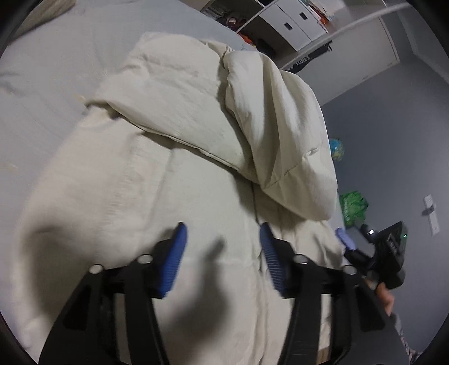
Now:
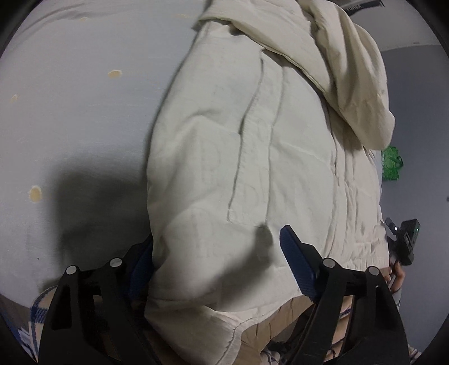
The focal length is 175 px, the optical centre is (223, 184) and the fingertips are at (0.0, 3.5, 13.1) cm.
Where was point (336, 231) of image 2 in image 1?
[268, 334]
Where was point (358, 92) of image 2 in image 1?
[279, 160]
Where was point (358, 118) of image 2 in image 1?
[283, 194]
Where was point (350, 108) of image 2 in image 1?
[272, 184]
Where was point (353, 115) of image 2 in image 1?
[277, 191]
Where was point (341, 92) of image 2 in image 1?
[260, 164]
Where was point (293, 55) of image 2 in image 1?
[178, 133]
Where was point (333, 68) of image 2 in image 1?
[246, 135]
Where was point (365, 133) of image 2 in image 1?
[297, 209]
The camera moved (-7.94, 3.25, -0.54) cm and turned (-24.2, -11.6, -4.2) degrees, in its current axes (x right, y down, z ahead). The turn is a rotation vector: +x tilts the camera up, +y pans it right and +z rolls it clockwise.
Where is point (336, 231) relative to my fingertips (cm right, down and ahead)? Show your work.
Match in image 1: (268, 334)
Lens distortion: too large to triangulate
Estimated depth ~ 20.1 cm
Right of the camera ~ 15.9 cm
Down from the camera ~ 6.6 cm
From the fingertips = (right, down, depth) - fingertips = (15.9, 6.6, 20.1) - (0.0, 3.5, 13.1) = (15.9, 3.1, 7.0) cm
Between the fingers? no
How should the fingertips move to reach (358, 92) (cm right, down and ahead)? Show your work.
Match in image 1: (279, 160)
Lens distortion: too large to triangulate
Estimated depth ~ 16.8 cm
Right of the camera ~ 19.4 cm
Down from the camera ~ -13.3 cm
From the fingertips = (right, down, depth) - fingertips = (19.4, -13.3, 16.8) - (0.0, 3.5, 13.1) = (19.4, -16.8, 3.7) cm
Between the fingers? no
